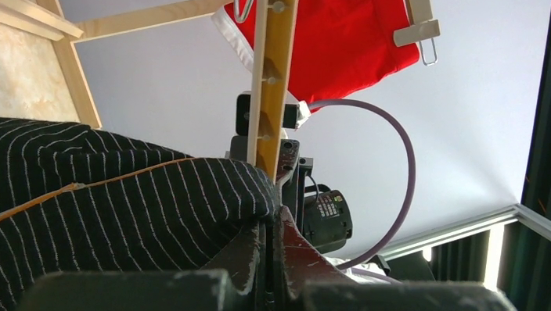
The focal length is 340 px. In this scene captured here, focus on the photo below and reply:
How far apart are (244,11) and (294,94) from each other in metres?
0.106

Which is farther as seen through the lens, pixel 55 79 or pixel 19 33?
pixel 55 79

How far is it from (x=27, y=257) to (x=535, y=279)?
3068 mm

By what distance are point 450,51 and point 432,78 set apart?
65mm

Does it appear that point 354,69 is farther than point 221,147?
No

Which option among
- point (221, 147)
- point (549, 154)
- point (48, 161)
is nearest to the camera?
point (48, 161)

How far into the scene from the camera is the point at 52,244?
0.119 m

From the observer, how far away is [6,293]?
11.4 cm

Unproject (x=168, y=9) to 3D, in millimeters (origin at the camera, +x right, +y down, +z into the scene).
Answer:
(-156, -213, 497)

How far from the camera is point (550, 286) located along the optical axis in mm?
2331

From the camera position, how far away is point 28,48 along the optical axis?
1.323 feet

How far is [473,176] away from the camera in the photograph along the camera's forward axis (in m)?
0.872

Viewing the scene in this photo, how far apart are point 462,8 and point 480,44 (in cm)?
9.5

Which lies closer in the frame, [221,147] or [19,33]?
[19,33]

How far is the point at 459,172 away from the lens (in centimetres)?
85.8

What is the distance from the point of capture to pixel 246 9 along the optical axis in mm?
373

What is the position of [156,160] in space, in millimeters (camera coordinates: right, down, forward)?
(-48, 2, 136)

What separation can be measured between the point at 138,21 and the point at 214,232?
1.516 feet

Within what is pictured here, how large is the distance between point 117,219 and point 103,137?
1.47 inches

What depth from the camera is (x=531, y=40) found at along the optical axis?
0.760 metres

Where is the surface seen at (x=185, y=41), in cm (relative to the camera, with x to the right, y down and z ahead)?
(-16.1, -20.4, 61.1)

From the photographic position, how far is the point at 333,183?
0.789 meters

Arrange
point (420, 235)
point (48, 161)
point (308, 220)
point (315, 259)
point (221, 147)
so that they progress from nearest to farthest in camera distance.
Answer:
point (315, 259) → point (48, 161) → point (308, 220) → point (221, 147) → point (420, 235)
